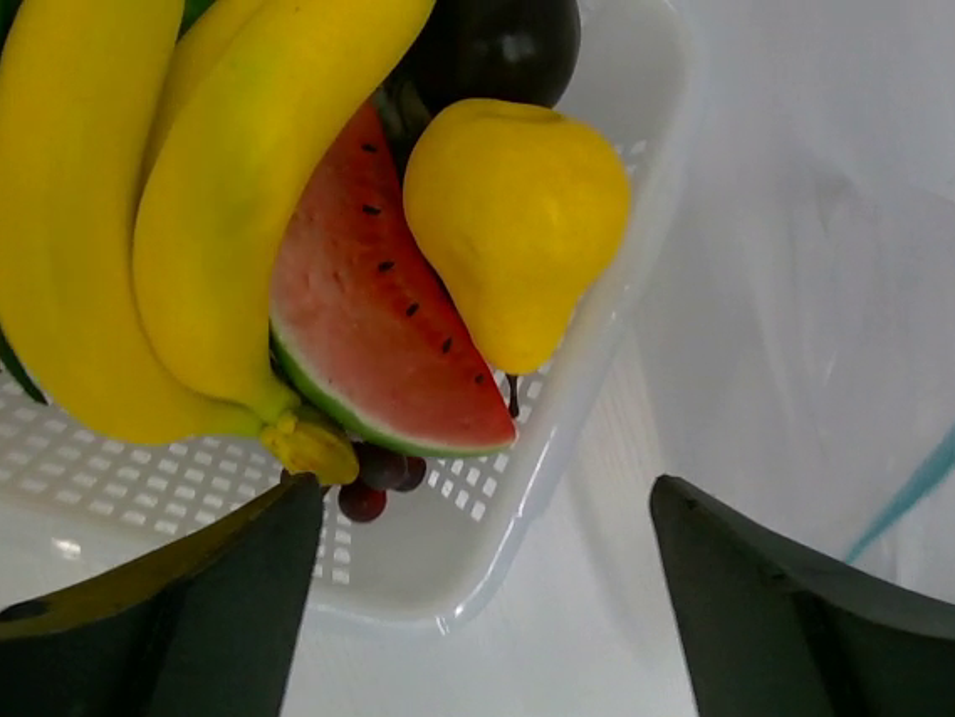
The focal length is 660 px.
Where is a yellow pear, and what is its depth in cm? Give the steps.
Pixel: (514, 219)
Edge pixels: (410, 163), (594, 280)
Apparent size = sqrt((594 - 410)^2 + (280 - 163)^2) = 218 px
Actual size: about 7.0 cm
Depth = focal length * actual size / apparent size = 660 * 7.0 / 218 = 21.2 cm
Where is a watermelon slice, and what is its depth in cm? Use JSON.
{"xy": [380, 328], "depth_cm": 22.5}
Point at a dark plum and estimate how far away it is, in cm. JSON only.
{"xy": [497, 42], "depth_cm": 22.2}
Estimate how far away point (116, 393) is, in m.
0.194
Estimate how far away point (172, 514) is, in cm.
22.7
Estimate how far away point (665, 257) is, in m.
0.362
